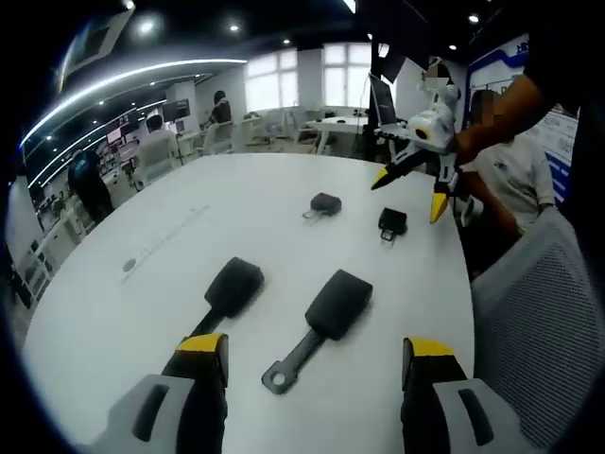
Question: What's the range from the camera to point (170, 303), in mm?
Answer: 230

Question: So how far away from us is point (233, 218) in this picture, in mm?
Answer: 390

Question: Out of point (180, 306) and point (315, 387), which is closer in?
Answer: point (315, 387)

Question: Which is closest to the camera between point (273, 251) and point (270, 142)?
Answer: point (273, 251)

